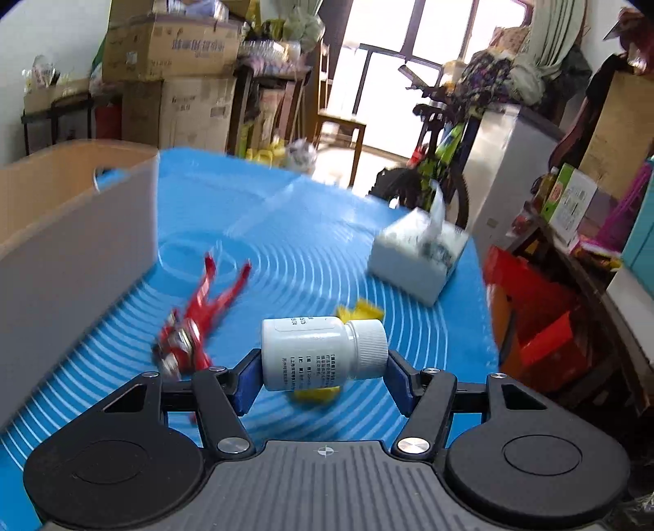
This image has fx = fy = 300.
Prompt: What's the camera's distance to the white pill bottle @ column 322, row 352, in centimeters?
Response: 12.3 cm

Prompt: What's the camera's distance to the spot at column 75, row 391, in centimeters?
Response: 15.8 cm

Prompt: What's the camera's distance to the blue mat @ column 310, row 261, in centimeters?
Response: 34.7 cm

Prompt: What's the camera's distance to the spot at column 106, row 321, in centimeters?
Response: 21.5 cm

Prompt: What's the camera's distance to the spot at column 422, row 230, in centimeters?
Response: 34.5 cm

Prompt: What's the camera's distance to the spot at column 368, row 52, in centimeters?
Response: 227.4 cm

